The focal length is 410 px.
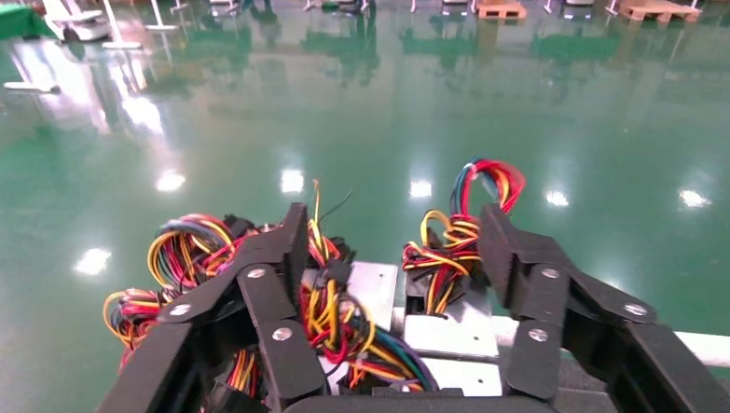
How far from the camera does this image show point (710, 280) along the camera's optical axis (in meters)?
1.57

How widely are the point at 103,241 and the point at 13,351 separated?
550 millimetres

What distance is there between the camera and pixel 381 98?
3062 millimetres

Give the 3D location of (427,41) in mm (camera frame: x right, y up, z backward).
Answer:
(662, 1753, -4289)

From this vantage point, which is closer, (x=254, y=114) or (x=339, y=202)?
(x=339, y=202)

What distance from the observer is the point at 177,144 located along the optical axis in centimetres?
255.9

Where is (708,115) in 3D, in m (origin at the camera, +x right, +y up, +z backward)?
(2.311, 0.616, -2.690)

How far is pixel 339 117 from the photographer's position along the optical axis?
110.02 inches

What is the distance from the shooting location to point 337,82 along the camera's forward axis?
10.853ft

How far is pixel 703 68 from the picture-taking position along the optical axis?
11.280 feet

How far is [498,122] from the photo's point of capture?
2710 millimetres

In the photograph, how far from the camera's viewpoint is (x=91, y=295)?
5.321 feet

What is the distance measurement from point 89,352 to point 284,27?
13.918ft

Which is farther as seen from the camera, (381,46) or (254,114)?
(381,46)

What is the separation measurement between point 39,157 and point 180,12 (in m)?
3.64

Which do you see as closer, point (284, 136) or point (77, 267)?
point (77, 267)

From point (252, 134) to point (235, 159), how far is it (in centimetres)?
31.2
